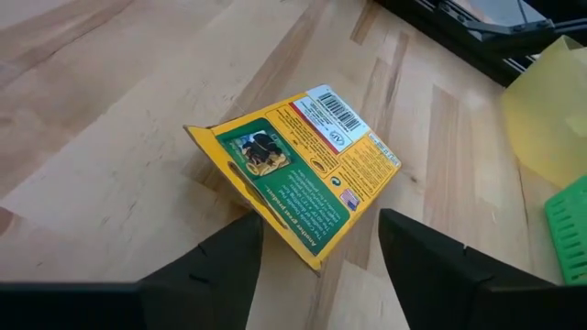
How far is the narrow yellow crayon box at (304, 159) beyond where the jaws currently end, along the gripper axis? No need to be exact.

~4 cm.

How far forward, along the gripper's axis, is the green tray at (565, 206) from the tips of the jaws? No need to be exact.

~10 cm.

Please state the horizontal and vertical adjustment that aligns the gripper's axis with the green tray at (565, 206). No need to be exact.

19 cm right / 5 cm down.

